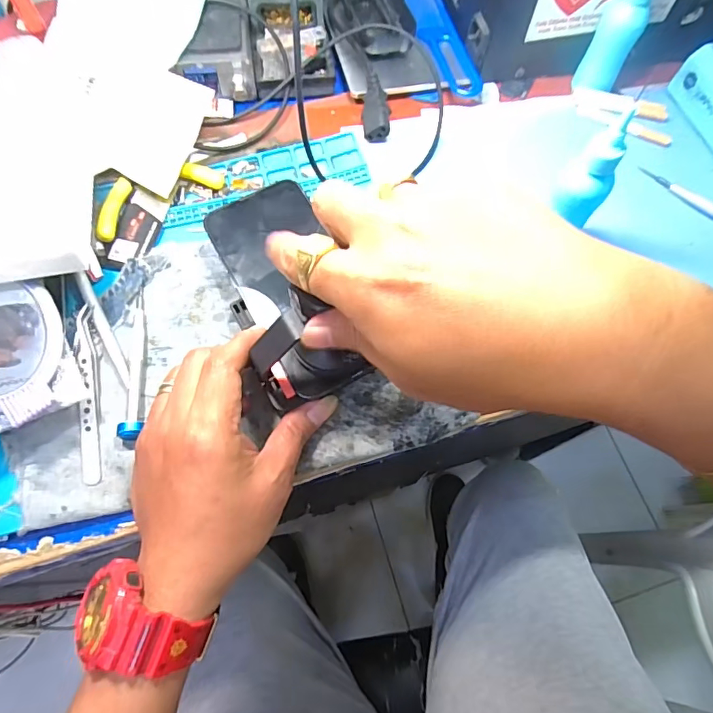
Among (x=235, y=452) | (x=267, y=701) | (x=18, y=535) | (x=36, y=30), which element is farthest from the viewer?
(x=267, y=701)

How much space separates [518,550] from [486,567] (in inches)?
1.54

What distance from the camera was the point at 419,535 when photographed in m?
1.052

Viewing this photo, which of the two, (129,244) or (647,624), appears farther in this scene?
(647,624)

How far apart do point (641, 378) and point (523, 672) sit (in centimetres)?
42.8

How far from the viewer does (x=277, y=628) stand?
0.490m

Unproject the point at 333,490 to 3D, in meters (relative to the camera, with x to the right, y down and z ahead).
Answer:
(-0.025, 0.142, 0.505)

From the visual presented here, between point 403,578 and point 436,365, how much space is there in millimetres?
981

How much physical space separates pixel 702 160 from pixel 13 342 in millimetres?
576

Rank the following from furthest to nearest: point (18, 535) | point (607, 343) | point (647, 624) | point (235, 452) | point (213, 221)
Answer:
point (647, 624) → point (213, 221) → point (18, 535) → point (235, 452) → point (607, 343)

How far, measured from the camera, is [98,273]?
0.348 m

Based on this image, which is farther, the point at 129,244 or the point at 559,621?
the point at 559,621

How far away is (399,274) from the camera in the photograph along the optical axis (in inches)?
6.72

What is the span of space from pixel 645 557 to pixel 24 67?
1.054 m

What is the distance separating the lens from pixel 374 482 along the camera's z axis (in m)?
0.504

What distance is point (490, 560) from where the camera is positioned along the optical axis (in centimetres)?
51.9

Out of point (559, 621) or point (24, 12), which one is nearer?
point (24, 12)

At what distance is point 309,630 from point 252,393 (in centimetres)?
33.2

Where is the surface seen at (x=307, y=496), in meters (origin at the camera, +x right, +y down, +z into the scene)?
(-0.051, 0.147, 0.499)

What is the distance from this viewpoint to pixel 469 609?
515 millimetres

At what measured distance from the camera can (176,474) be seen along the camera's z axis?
252mm

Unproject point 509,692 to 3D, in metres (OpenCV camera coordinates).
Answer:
(0.143, 0.314, 0.444)

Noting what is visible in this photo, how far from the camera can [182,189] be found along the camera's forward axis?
0.380 metres
